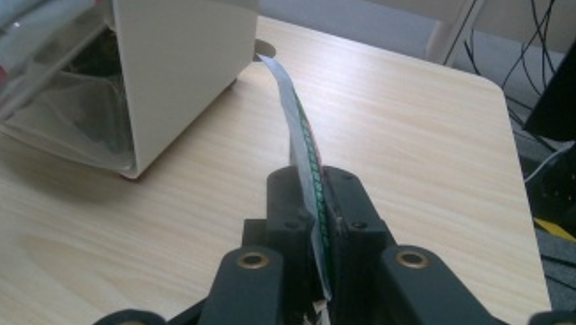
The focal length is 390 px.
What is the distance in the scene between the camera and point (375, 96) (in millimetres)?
344

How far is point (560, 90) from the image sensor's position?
3.741 feet

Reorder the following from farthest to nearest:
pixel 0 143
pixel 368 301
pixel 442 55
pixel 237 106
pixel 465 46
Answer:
1. pixel 465 46
2. pixel 442 55
3. pixel 237 106
4. pixel 0 143
5. pixel 368 301

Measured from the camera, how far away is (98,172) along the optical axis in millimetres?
229

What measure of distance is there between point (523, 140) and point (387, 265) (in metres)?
1.62

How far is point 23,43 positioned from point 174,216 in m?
0.12

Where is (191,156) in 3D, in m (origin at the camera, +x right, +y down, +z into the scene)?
(-0.064, -0.004, 0.251)

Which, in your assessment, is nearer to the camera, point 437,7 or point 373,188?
point 373,188

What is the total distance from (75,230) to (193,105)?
0.10m

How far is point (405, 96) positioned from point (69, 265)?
11.55 inches

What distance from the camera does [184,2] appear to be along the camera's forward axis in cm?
18.8

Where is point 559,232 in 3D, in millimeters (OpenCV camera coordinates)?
(892, 231, 1287)

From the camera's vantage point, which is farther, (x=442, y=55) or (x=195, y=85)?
(x=442, y=55)

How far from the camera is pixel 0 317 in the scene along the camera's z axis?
0.16 meters

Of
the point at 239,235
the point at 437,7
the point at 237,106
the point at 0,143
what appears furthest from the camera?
the point at 437,7

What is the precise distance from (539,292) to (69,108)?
0.27 m

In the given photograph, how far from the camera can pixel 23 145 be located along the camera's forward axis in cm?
23.4

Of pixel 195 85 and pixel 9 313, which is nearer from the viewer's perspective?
pixel 9 313

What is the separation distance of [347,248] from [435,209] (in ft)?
0.64

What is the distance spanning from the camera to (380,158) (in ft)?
0.92

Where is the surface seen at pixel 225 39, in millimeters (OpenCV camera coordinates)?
(-41, -80, 251)

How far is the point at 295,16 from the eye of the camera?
1.91m

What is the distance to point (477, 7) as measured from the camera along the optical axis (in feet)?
4.31
